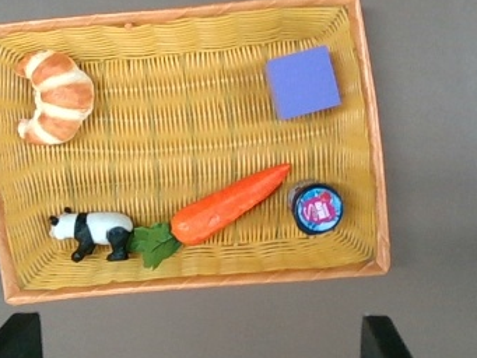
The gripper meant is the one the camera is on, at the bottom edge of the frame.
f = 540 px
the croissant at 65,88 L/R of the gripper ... left
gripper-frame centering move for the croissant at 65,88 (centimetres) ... left by 16, then up by 8
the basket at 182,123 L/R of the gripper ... left
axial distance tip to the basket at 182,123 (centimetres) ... 44
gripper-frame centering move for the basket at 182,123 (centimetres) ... left by 5, then up by 5
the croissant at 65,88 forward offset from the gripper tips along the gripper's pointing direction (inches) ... 16
